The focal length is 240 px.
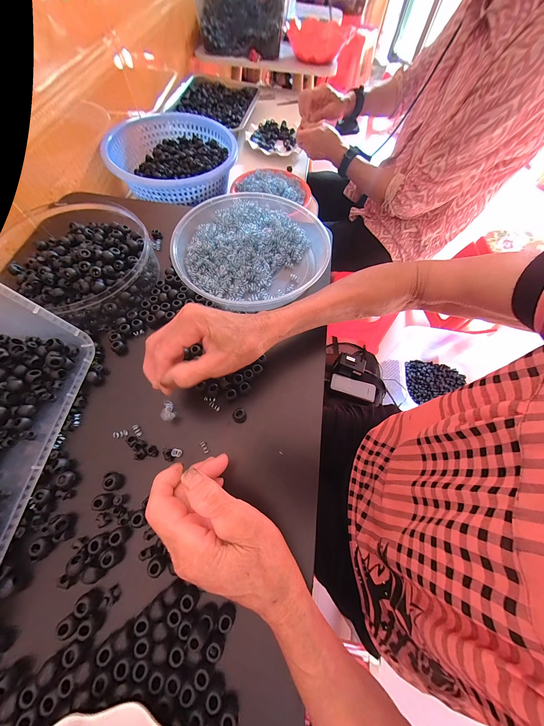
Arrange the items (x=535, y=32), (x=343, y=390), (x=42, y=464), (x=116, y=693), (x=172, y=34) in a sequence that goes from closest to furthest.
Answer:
(x=116, y=693) → (x=42, y=464) → (x=535, y=32) → (x=343, y=390) → (x=172, y=34)

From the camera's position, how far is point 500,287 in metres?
0.225

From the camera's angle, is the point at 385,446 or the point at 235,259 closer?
the point at 235,259

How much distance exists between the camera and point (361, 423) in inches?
18.62

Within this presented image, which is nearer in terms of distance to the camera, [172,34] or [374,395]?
[374,395]

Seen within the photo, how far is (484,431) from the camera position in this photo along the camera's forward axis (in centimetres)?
23.0

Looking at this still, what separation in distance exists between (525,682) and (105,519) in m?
0.340

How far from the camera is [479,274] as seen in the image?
24.4 cm

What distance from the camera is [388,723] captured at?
0.182 metres

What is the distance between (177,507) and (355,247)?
0.770 metres

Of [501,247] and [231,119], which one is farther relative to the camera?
[501,247]

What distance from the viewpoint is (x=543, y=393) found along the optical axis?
0.200 meters

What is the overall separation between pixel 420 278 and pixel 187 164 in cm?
57.5

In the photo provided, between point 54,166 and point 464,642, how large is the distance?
2.709 ft

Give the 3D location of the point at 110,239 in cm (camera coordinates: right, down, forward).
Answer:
(-24.3, -18.5, 36.2)

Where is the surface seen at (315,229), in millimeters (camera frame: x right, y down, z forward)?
(72, -221, 398)

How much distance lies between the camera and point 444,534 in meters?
0.220

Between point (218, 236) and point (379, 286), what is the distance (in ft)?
0.830

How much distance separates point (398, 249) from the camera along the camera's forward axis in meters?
0.691

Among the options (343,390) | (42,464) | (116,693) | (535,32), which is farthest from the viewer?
(343,390)

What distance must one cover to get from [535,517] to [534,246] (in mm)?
1285

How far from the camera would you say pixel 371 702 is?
182mm

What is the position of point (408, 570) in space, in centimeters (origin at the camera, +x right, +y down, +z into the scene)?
(14.3, 21.7, 25.1)
